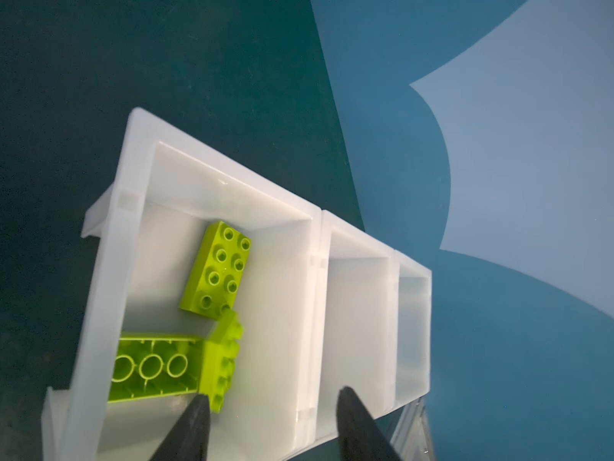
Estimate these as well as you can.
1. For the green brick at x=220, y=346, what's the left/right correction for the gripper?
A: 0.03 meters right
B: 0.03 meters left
B
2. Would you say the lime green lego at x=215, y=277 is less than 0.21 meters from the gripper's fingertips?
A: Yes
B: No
A
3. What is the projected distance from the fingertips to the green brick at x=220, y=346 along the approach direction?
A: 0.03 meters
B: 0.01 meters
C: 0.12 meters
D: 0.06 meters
D
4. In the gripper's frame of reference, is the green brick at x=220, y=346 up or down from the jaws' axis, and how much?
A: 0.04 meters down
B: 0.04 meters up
A
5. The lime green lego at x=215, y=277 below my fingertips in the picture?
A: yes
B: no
B
